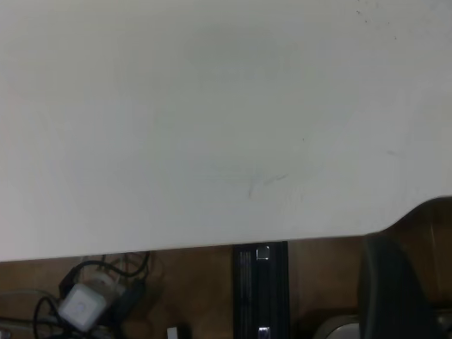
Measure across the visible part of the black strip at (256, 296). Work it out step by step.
True size: about 11.6 cm
Endpoints: (233, 297), (288, 296)
Size in pixels = sqrt((288 - 233)^2 + (297 - 296)^2) = 55 px
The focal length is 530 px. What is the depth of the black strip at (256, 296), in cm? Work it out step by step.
Depth = focal length * true size / size in pixels = 530 * 11.6 / 55 = 111.8 cm
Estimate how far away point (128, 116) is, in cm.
40.8
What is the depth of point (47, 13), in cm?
41.9
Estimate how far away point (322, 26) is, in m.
0.42
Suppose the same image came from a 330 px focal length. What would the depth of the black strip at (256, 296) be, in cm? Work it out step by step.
Depth = focal length * true size / size in pixels = 330 * 11.6 / 55 = 69.6 cm
